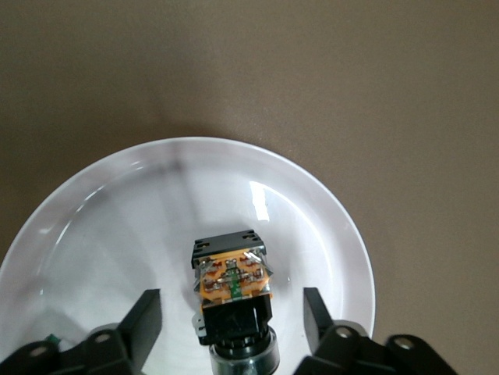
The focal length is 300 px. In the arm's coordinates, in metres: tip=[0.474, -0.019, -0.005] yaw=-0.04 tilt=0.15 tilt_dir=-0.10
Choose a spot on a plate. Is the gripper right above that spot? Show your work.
Plate: pixel (111, 236)
Where the gripper would land: (231, 298)
Offset right in the image ≈ -0.060 m
Offset up in the image ≈ 0.038 m
Image right, in the arm's axes = (cos(yaw), sin(yaw)) = (cos(-0.04), sin(-0.04)) = (0.999, -0.040)
Image up, in the arm's axes = (-sin(yaw), cos(yaw)) = (0.040, 0.999)
Move = offset right × image right + offset up × image up = -0.060 × (0.999, -0.040) + 0.038 × (0.040, 0.999) = (-0.058, 0.040) m
New position = tip + move = (0.474, -0.019) + (-0.058, 0.040) = (0.416, 0.021) m
Length of the move = √((-0.058)² + 0.040²) = 0.070 m
Lined up (within 0.02 m)? 0.070 ≥ 0.02, so no
